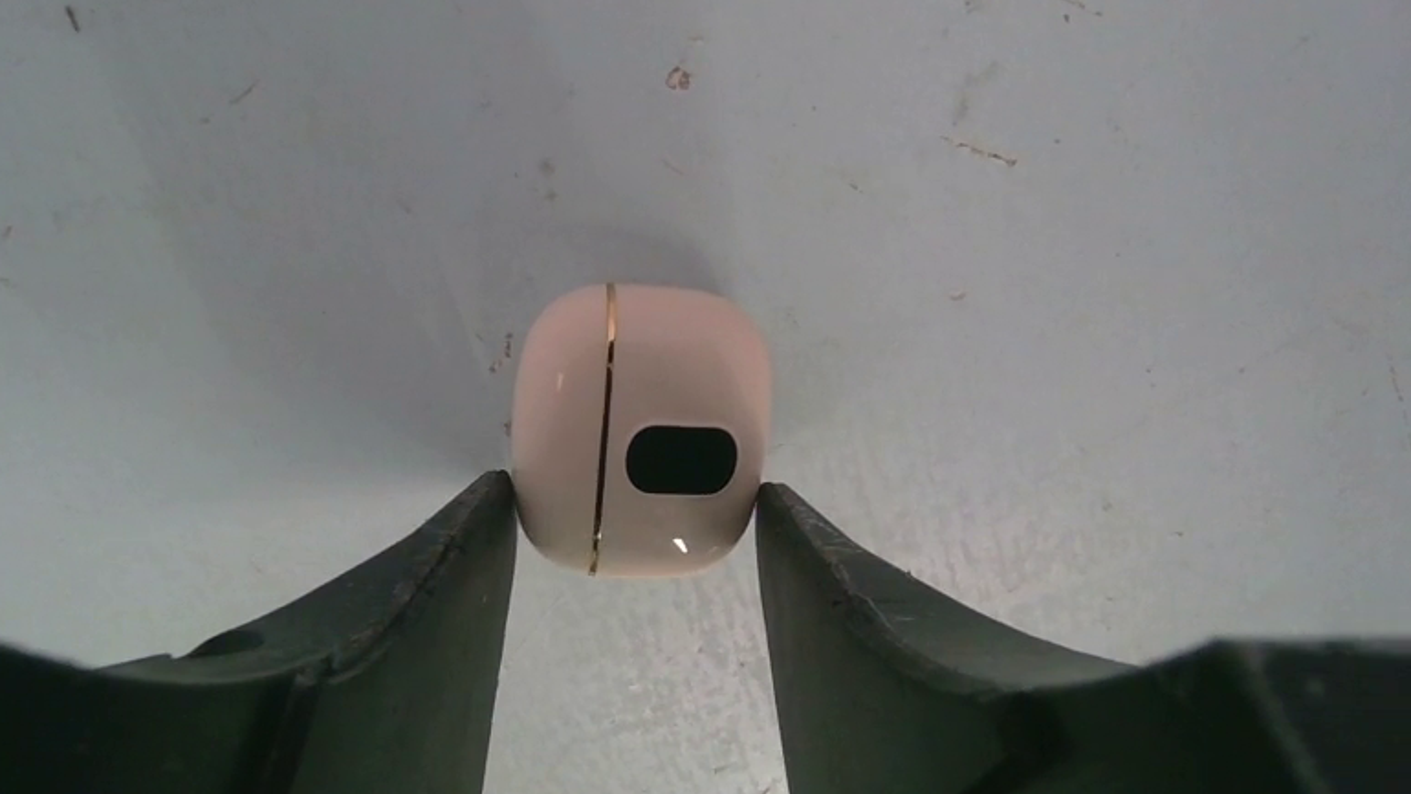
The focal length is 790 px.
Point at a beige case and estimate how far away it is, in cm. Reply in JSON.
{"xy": [644, 367], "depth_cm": 12.8}
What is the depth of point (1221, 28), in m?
0.141
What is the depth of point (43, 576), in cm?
15.6
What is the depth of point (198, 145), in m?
0.134
